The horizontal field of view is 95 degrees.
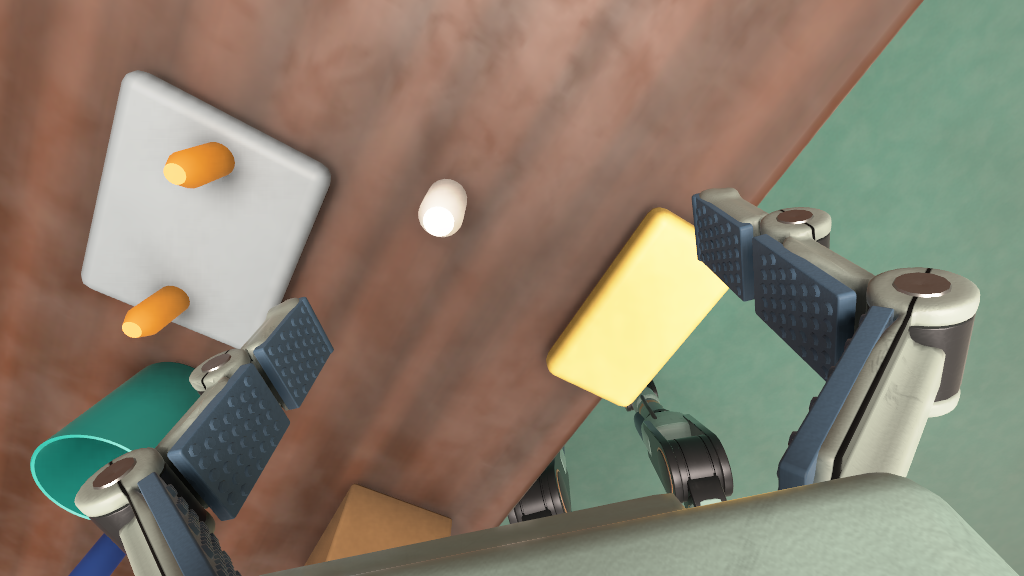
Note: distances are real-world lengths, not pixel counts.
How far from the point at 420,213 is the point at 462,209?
0.074 feet

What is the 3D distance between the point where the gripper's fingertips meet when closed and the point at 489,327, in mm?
157

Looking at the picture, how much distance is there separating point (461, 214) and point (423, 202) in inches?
0.81

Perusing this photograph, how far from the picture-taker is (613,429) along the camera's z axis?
4.362 ft

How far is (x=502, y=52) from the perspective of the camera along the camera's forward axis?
25.1 centimetres

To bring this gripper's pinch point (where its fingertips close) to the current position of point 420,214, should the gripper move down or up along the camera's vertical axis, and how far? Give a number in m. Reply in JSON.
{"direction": "up", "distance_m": 0.034}

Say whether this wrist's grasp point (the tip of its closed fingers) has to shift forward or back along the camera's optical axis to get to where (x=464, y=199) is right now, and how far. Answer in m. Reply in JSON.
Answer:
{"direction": "forward", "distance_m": 0.100}

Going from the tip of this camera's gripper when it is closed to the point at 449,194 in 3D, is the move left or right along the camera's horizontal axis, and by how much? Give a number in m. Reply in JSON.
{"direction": "left", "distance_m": 0.029}

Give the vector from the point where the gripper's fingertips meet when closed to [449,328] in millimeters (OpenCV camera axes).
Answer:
(-38, 32, 153)

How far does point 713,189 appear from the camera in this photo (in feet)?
0.504

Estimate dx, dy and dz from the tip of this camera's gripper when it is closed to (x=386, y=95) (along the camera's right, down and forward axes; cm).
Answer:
(-6.4, -10.1, 8.9)

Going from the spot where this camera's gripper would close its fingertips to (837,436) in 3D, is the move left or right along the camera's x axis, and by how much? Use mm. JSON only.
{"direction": "right", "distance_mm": 50}

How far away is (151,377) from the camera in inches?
12.16

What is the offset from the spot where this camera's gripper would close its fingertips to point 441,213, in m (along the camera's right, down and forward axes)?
(-0.032, -0.034, 0.072)

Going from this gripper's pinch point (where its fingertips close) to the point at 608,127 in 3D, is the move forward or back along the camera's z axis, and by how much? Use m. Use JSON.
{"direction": "forward", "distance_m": 0.099}

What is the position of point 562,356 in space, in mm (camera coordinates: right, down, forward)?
(33, 45, 311)

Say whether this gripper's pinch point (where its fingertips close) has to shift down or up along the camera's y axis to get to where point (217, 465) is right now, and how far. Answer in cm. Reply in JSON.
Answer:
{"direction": "down", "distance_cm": 4.7}

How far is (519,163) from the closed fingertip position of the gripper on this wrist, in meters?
0.127

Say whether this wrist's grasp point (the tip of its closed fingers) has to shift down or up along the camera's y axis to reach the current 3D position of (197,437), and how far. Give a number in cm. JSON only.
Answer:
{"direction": "down", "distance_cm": 3.9}

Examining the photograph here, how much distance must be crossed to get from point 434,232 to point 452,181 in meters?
0.045
